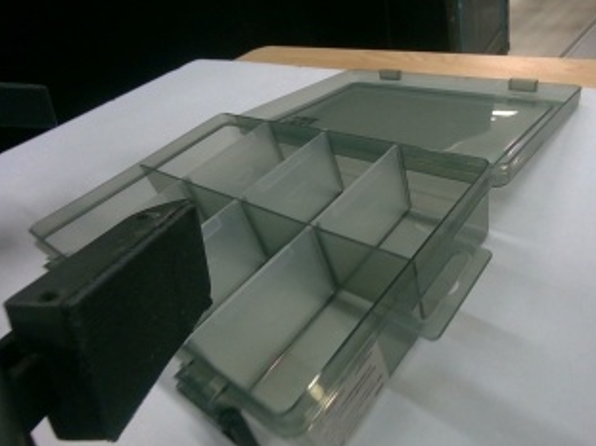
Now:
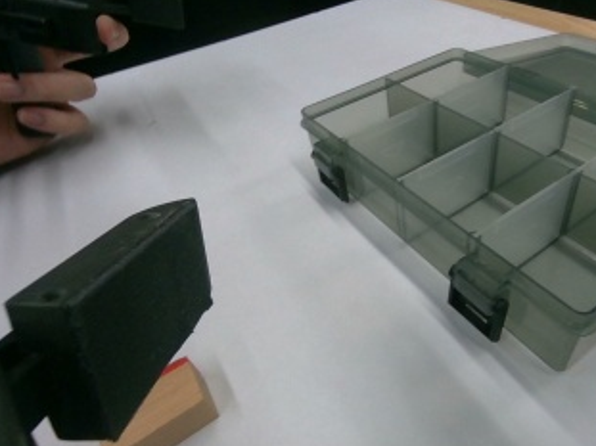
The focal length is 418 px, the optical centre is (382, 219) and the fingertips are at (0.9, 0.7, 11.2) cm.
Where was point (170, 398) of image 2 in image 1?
out of view
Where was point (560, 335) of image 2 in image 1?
[282, 443]
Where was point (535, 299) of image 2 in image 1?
[247, 406]
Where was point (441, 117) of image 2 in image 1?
[198, 194]
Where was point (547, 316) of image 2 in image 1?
[262, 423]
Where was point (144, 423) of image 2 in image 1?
out of view
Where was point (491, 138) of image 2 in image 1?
[239, 207]
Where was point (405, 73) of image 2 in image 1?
[163, 154]
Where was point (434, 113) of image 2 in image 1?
[190, 192]
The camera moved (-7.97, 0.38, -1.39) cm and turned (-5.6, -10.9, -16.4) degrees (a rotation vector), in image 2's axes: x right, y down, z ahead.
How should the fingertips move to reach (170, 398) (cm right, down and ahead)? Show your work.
Match in image 1: out of view, so can't triangulate
Depth ~ 15.3 cm
Right of the camera = (x - centre x) * depth / focal length = (170 - 382) * 15.3 / 418 = -7.8 cm
Down from the camera = (y - centre y) * depth / focal length = (398 - 219) * 15.3 / 418 = 6.6 cm
Offset = (right, down, depth) - fingertips = (-7.8, 6.6, 15.3) - (0.9, 0.7, 11.2) = (-8.7, 5.9, 4.1) cm
Between the fingers? no
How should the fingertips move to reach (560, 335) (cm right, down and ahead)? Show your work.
Match in image 1: (282, 443)
Lens distortion: small
Corrected for the turn = (282, 443) rotated by (5.6, 10.9, 16.4) degrees = (316, 363)
Shift in x = 316 - 560 = -244 px
Pixels from centre = 316 - 382 = -66 px
Depth = (focal length * move right - pixels from centre * move ahead) / shift = (418 * (-7.97) - (-66) * (-1.39)) / (-244) = (-3331.46 - 91.74) / (-244) = -3423.2 / (-244) = 14.0 cm
Right of the camera = (x - centre x) * depth / focal length = (560 - 382) * 14.0 / 418 = 6.0 cm
Down from the camera = (y - centre y) * depth / focal length = (335 - 219) * 14.0 / 418 = 3.9 cm
Offset = (right, down, depth) - fingertips = (6.0, 3.9, 14.0) - (0.9, 0.7, 11.2) = (5.1, 3.2, 2.8) cm
Between the fingers? no
